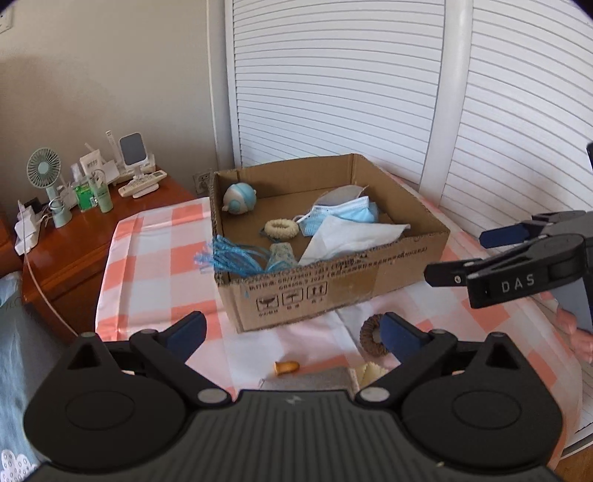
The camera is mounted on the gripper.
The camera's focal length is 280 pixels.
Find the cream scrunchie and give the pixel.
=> x=282, y=228
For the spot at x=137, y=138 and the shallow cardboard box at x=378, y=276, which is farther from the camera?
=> The spot at x=137, y=138.
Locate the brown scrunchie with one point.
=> x=371, y=336
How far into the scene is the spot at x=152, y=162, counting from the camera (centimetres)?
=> Around 72 cm.
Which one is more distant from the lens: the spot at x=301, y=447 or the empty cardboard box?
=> I can't see the empty cardboard box here.
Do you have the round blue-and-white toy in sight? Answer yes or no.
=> Yes.
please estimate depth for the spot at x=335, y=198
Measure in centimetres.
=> Around 39 cm.
